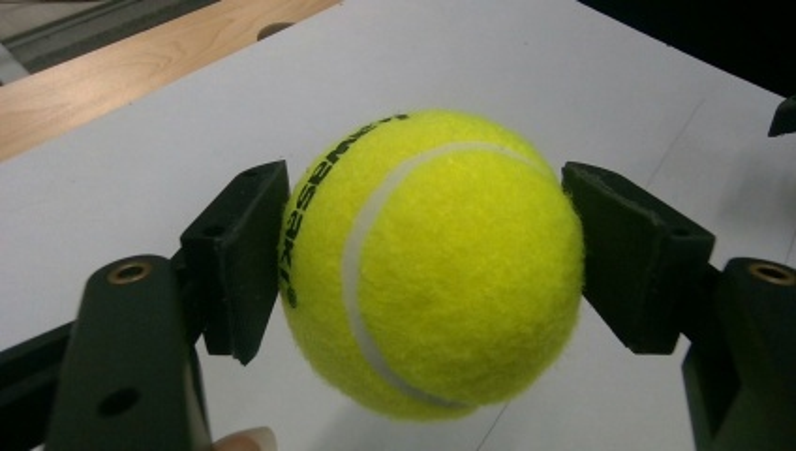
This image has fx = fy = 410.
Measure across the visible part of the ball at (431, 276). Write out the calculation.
Actual size ≈ 5.5 cm
Opposite edges: (431, 109), (431, 419)
Apparent size = 419 - 109 = 310 px
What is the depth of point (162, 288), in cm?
6.7
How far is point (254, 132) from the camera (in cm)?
27.3
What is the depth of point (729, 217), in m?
0.282
